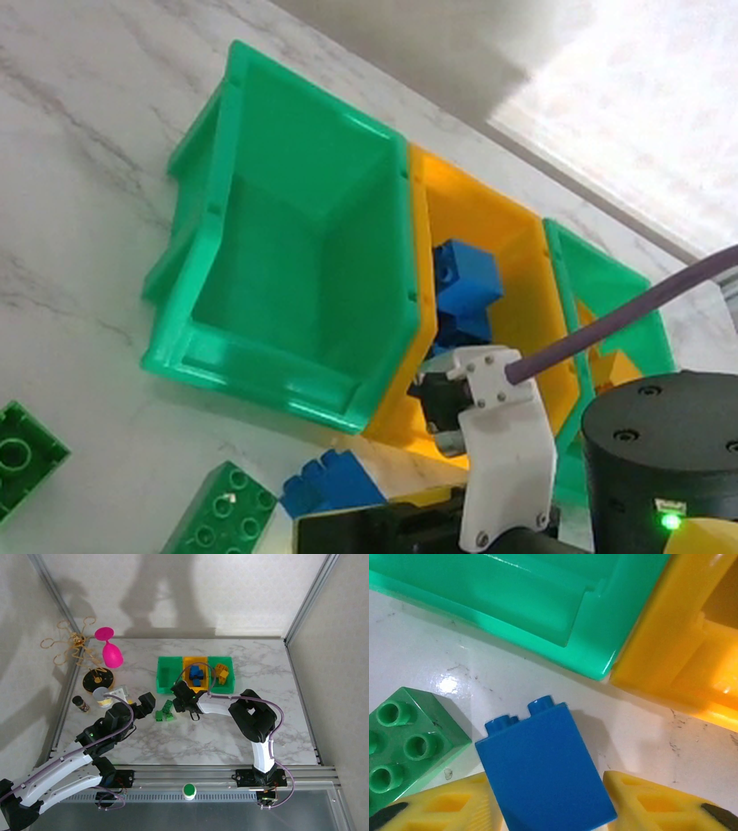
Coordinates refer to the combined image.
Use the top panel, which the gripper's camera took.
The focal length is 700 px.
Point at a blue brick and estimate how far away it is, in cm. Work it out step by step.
Pixel: (334, 485)
Opposite edges: (282, 489), (369, 474)
Span in the image = √((369 - 282)² + (489 - 474)²) = 88 px
Actual span ≈ 4.4 cm
Depth = focal length · actual span / span in the image = 700 · 4.4 / 88 = 35.0 cm
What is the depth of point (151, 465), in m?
0.320
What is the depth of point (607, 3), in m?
0.583
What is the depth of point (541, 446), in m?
0.265
